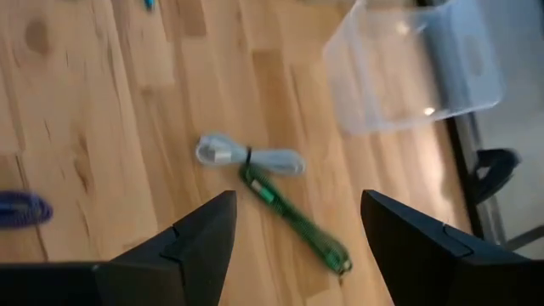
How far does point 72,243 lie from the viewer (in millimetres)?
241

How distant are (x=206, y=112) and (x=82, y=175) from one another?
128 millimetres

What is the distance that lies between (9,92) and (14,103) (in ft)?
0.034

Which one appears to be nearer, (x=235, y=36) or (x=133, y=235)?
(x=133, y=235)

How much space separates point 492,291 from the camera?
0.162 feet

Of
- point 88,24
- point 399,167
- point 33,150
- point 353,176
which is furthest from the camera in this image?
point 399,167

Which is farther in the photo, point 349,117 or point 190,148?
point 349,117

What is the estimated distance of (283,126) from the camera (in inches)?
12.59

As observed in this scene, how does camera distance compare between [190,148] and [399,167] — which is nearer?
[190,148]

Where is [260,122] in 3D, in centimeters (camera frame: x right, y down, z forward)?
(-2.0, -3.4, 31.1)

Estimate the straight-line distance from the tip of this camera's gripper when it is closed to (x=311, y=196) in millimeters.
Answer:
219

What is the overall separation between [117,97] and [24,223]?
0.130 m

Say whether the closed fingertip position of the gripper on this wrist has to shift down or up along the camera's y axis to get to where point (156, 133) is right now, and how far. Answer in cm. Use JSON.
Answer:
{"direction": "up", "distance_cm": 3.8}

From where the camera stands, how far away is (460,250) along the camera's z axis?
6.0cm

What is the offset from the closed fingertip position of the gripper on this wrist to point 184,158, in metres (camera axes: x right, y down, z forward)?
(-0.106, -0.013, 0.171)

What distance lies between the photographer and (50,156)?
0.792 feet

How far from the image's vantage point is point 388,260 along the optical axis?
0.085 m

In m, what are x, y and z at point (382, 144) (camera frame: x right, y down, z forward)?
(0.138, -0.011, 0.365)

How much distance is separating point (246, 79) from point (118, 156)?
153 millimetres

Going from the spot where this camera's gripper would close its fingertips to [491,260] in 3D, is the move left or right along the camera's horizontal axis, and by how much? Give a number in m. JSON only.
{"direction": "right", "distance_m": 0.033}

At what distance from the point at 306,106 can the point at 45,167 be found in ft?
0.871

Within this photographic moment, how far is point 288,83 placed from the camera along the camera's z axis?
1.074 feet

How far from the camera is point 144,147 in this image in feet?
0.880

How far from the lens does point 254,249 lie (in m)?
0.295

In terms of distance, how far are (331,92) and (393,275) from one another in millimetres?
289

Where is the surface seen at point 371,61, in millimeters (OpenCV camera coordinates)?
(125, -123, 369)

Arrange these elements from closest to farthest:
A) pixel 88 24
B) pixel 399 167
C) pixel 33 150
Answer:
1. pixel 33 150
2. pixel 88 24
3. pixel 399 167
